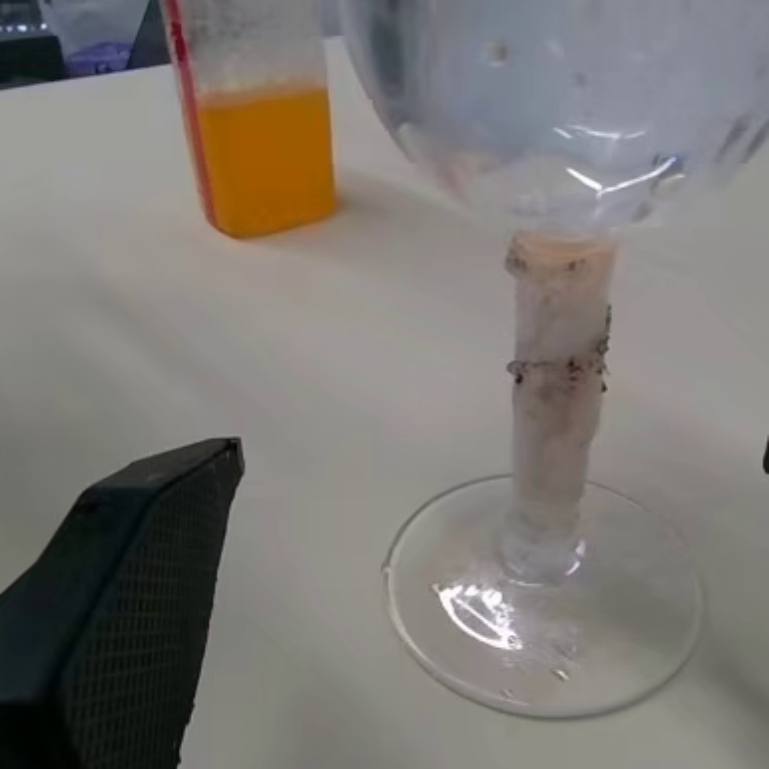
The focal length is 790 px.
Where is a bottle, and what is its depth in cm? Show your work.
Location: (248, 68)
Endpoints: (179, 75), (324, 65)
Span in pixels = √((324 - 179)² + (75 - 65)²) = 145 px
True span ≈ 6.2 cm
Distance from the camera = focal length · true span / span in pixels = 790 · 6.2 / 145 = 33.8 cm
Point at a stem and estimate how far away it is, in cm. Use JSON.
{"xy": [556, 427], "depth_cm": 14.9}
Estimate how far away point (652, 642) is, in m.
0.162
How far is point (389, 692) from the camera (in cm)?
15.5
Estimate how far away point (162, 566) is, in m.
0.074
